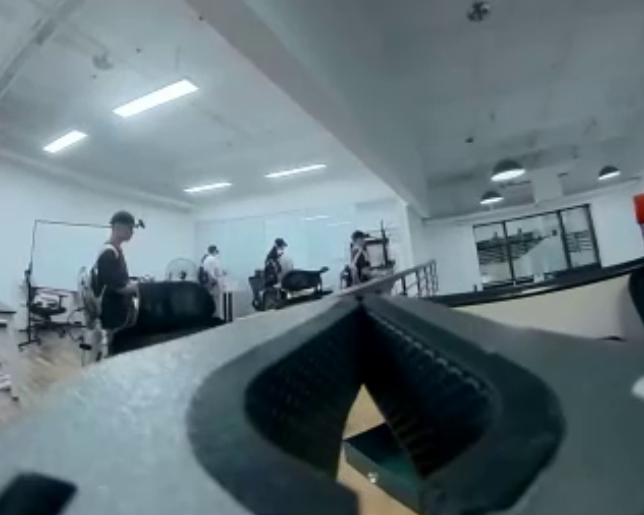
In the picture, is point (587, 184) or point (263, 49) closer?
point (263, 49)

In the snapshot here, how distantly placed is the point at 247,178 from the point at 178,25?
4.08 meters

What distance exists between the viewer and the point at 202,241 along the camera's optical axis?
6591 mm

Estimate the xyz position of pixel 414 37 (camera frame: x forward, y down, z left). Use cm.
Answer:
(273.5, -242.8, -105.0)

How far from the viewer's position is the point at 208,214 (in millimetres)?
6698

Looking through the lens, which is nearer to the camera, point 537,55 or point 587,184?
point 537,55

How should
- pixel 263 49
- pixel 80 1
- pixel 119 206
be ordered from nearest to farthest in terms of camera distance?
pixel 263 49 → pixel 80 1 → pixel 119 206

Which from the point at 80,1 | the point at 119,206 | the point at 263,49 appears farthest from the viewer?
the point at 119,206

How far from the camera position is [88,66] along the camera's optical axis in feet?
9.37

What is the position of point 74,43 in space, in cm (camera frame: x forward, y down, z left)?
(240.2, -211.4, 291.8)

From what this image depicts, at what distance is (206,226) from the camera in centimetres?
656.4

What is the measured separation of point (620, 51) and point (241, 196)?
7.38m

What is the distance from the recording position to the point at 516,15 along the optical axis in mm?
2242

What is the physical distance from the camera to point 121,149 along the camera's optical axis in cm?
537.0

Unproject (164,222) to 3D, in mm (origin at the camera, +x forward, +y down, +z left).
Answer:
(6508, -601, 3470)

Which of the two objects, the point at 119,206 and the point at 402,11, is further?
the point at 119,206

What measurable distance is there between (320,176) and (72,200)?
15.724ft

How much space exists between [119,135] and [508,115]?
7219 millimetres

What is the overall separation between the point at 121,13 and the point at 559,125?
7598 millimetres

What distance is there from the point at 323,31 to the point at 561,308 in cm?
195.9

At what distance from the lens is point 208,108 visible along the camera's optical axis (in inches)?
164.67

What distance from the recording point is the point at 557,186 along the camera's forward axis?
542.9 centimetres

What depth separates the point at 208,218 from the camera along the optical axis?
6.61 m
